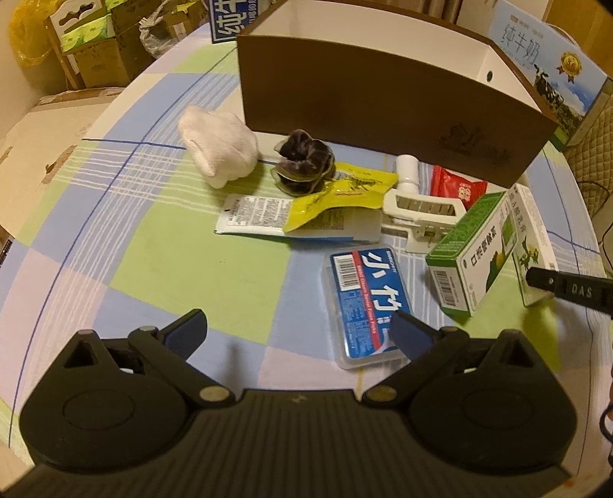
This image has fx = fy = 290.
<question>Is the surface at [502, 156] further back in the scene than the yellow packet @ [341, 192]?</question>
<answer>yes</answer>
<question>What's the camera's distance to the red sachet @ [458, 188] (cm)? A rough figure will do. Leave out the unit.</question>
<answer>25</answer>
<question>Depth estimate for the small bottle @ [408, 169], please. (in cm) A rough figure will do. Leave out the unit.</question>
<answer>25</answer>
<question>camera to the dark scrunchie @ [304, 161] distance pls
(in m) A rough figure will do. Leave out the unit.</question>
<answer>0.24</answer>
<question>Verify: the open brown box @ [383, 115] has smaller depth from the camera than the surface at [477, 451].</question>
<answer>no</answer>
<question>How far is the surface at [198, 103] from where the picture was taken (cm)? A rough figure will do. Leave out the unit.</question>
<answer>34</answer>
